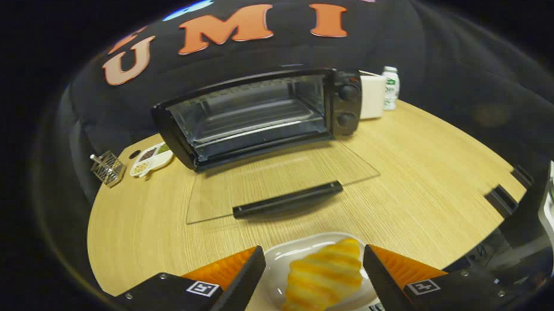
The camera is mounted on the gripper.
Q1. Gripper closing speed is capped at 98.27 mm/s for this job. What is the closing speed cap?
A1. 98.27 mm/s

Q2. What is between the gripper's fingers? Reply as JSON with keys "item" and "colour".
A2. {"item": "white dish with a striped piece on it", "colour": "yellow and orange"}

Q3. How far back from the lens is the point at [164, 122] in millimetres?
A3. 297

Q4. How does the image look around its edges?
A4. The edges are dark and curved, with strong fisheye distortion.

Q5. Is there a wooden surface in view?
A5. Yes, there is.

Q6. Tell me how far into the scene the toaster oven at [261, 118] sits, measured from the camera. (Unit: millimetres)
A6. 401

